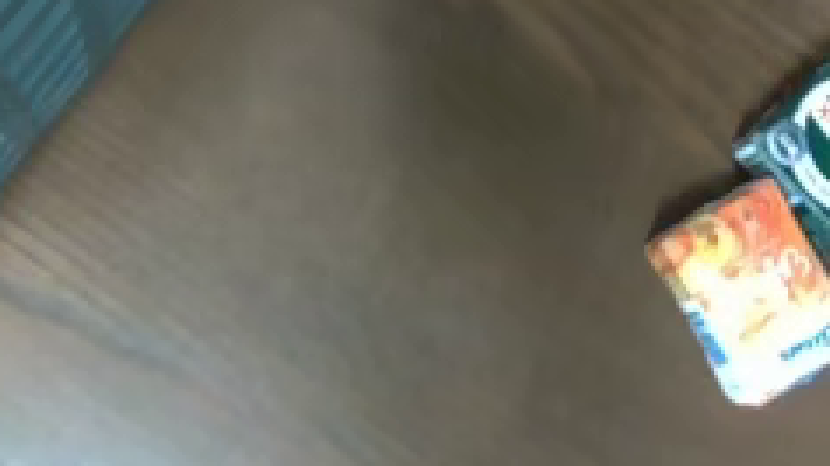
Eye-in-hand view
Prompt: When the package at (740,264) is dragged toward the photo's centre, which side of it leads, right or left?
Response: left

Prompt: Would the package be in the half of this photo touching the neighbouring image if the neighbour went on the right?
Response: yes

